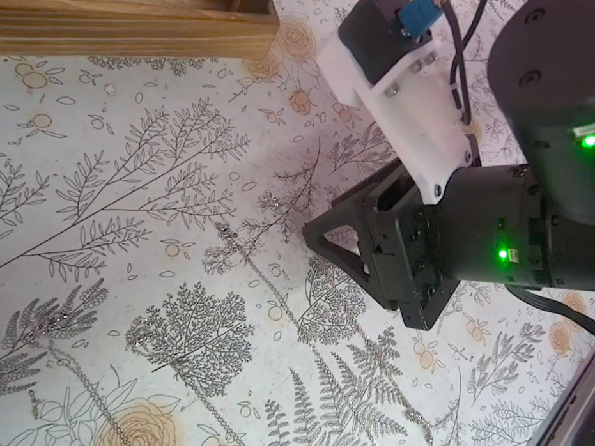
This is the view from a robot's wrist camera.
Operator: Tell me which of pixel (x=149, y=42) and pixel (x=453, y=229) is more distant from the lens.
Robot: pixel (x=149, y=42)
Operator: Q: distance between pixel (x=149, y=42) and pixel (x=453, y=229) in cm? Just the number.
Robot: 21.7
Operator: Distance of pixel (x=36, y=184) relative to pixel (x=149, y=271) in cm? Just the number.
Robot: 7.0
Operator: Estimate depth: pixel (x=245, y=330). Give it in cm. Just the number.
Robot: 26.8
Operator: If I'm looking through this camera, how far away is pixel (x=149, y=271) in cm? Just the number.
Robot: 26.2
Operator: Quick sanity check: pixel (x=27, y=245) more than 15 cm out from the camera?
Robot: Yes
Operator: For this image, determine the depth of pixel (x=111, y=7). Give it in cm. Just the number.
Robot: 26.7
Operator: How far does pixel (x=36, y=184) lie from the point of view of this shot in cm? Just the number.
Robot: 25.8
